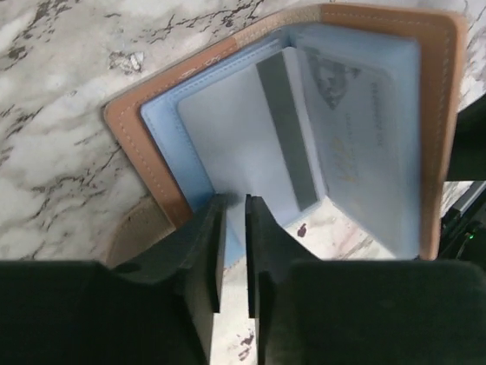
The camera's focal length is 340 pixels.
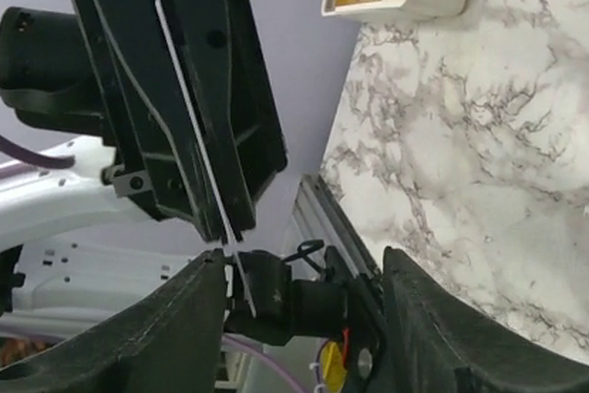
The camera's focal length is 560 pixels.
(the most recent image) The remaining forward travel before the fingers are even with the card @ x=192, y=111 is 2.6 inches.
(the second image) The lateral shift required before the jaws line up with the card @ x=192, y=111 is 1.6 inches to the left.
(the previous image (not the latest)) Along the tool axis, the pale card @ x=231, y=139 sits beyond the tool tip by 0.7 inches.
